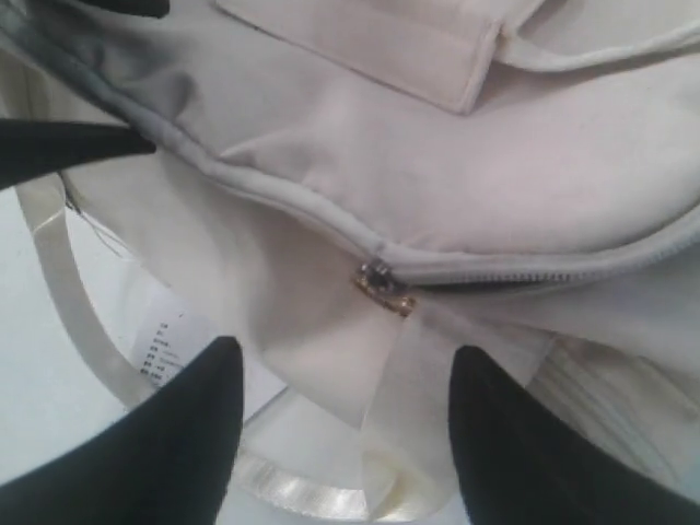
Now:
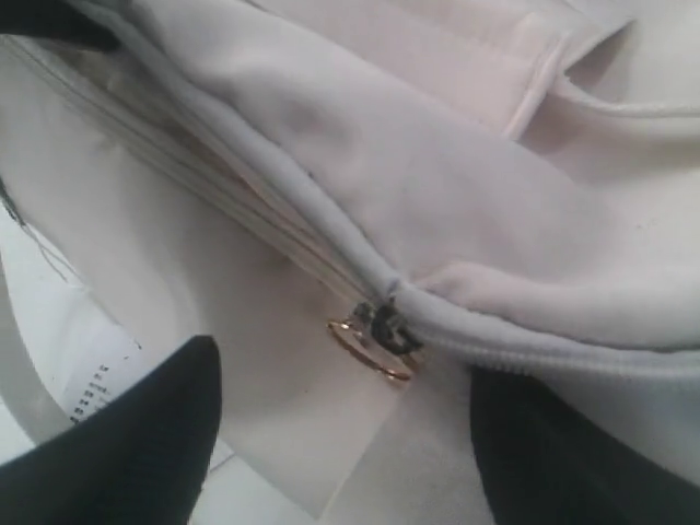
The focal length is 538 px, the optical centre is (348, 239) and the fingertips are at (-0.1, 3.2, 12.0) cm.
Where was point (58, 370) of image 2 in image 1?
[125, 331]
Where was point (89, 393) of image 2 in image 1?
[154, 348]
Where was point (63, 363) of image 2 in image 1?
[129, 325]
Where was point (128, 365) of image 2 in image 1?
[184, 321]
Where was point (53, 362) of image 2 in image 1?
[120, 325]
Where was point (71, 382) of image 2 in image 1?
[138, 340]
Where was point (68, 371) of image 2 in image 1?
[134, 331]
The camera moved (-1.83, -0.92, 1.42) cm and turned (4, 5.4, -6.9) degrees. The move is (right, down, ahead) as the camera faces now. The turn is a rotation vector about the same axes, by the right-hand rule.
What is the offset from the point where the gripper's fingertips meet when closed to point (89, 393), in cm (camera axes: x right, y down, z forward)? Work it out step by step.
In image 1: (154, 348)
Lens distortion: small, but the shift is too small to rely on once the turn is undone
Depth by eye ~ 26.3 cm
Right of the camera ~ -12.5 cm
Down from the camera ~ 7.4 cm
Offset = (right, down, depth) - fingertips = (-12.5, 7.4, 26.3) - (-0.1, 3.2, 12.0) = (-12.4, 4.2, 14.3) cm
Between the fingers? no
